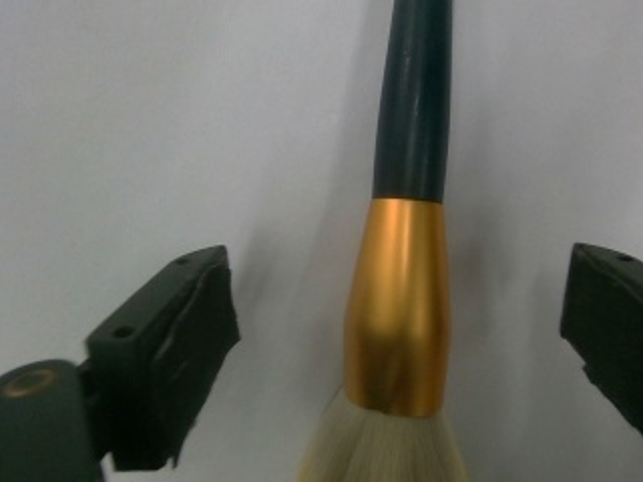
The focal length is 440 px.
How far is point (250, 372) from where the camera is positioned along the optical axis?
12.1 cm

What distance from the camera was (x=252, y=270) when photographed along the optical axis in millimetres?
118

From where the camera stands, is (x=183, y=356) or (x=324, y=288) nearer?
(x=183, y=356)

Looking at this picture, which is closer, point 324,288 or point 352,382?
point 352,382

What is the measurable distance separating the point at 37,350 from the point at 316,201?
86mm

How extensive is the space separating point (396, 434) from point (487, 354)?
0.042m

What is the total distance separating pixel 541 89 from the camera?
0.110 m

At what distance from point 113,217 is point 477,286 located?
0.099 m

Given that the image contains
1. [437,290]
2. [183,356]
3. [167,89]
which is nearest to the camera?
[183,356]

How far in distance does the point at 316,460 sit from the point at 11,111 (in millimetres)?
115

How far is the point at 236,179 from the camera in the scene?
0.383 ft

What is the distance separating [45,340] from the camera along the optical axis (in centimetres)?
12.3

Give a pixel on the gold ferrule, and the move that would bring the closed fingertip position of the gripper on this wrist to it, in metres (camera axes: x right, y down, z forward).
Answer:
[396,302], offset (-0.003, 0.006, -0.020)

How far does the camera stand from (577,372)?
0.381ft

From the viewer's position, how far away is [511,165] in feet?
0.369

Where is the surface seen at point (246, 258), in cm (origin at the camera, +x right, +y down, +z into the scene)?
(-2.0, 0.5, 11.8)

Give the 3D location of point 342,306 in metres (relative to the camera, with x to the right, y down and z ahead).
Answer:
(0.006, 0.018, 0.118)

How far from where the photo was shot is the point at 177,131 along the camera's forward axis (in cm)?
11.7
